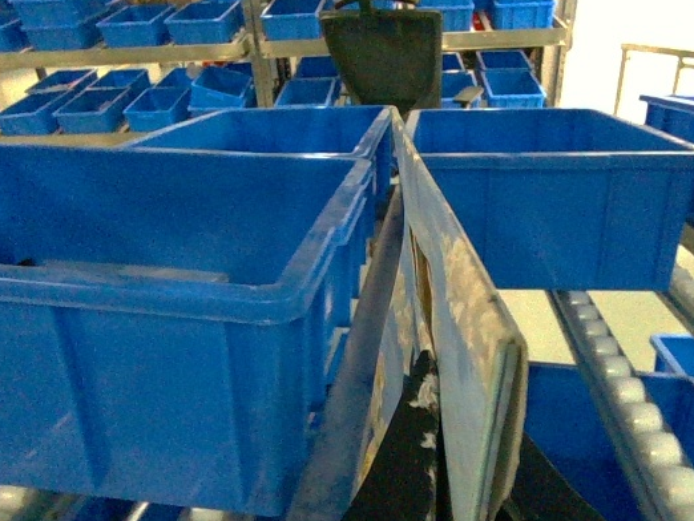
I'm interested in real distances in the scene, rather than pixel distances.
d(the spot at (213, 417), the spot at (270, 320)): 83mm
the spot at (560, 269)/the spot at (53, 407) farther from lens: The spot at (560, 269)
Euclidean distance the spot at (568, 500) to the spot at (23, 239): 768mm
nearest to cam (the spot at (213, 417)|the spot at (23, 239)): The spot at (213, 417)
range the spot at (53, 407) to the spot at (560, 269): 516mm
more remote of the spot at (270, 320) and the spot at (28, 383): The spot at (28, 383)
